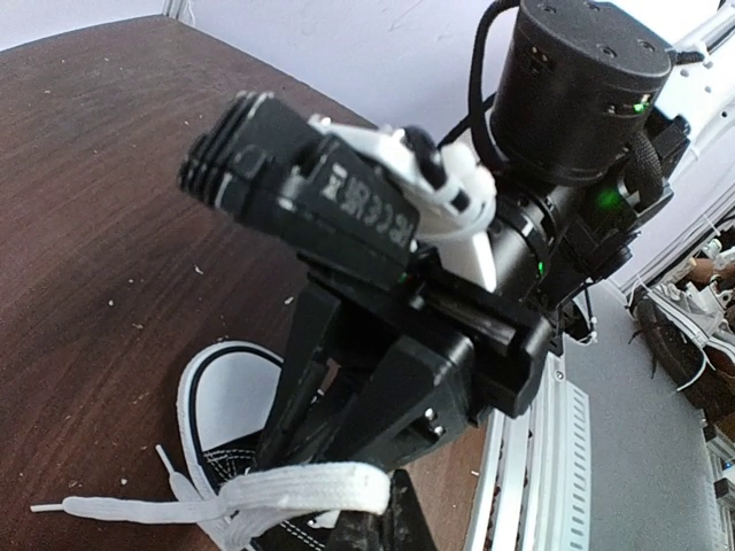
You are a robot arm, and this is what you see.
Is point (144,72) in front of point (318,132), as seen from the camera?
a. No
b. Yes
a

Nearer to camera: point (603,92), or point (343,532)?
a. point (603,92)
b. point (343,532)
b

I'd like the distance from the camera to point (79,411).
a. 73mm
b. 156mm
b

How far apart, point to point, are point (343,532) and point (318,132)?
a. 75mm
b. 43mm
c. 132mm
a

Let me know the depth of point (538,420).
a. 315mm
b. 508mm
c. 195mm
a

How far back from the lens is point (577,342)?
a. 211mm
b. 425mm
b

